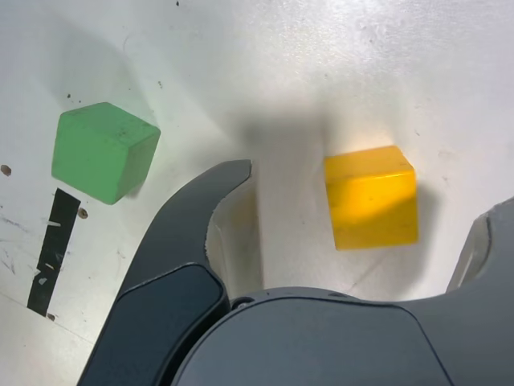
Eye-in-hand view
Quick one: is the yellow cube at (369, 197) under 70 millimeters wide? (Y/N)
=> Y
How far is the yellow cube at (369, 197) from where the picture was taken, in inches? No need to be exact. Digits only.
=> 6
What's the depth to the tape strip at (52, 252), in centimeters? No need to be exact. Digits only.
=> 26
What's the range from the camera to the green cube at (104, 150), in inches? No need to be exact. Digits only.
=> 6
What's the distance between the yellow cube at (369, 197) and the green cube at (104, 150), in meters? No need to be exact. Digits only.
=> 0.14
